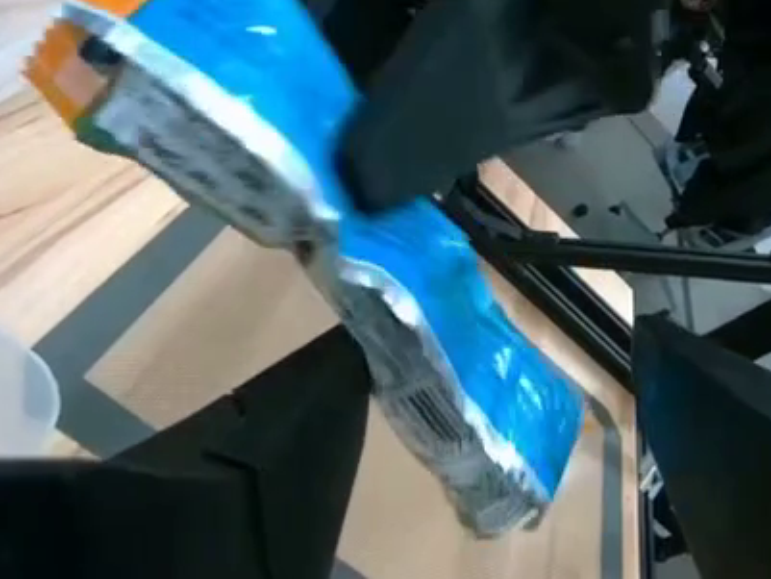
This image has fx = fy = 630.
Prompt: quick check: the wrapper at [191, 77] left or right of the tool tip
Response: left

